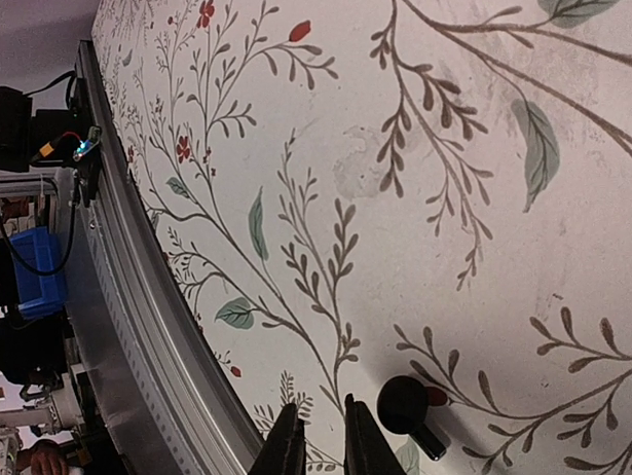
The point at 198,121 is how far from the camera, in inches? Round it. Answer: 6 in
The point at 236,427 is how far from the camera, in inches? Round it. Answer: 7 in
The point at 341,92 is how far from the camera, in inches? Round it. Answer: 4 in
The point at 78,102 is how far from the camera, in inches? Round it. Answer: 14 in
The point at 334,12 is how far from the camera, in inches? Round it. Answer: 4 in
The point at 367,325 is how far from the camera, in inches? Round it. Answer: 4 in
